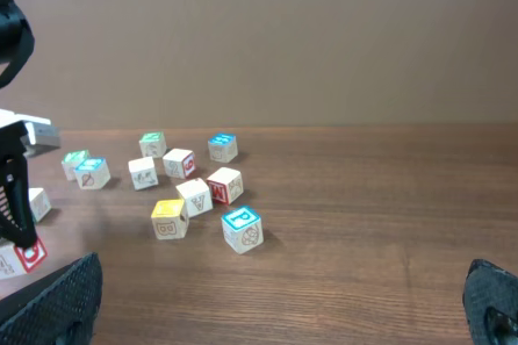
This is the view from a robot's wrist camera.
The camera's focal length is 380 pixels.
Would at least one of these be false in the camera view: 'the pale wooden cube located at (168, 216) is right of the gripper', 'the gripper is left of the pale wooden cube located at (168, 216)'? -> yes
A gripper heading camera-right to come level with the pale wooden cube located at (168, 216) halts here. Which error is this, overshot or stopped short? -> overshot
